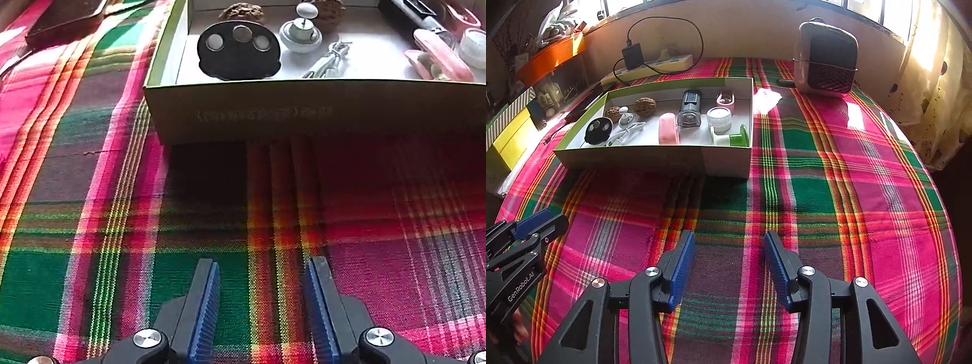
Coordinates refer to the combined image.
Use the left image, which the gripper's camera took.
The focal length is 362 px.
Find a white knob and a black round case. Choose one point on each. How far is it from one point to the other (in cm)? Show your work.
White knob: at (300, 32), depth ≈ 20.0 cm
Black round case: at (239, 50), depth ≈ 18.8 cm
Offset in the image plane ≈ 3.9 cm
Depth offset = 20.0 − 18.8 = 1.2 cm
Distance = √(offset in the image plane² + depth offset²) = √(3.9² + 1.2²) = 4.1 cm
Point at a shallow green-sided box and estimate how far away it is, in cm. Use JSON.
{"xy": [355, 116], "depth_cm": 15.7}
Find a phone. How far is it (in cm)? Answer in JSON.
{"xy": [77, 11], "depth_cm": 26.2}
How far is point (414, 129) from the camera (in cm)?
16.3
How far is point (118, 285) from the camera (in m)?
0.128
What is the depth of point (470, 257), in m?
0.127
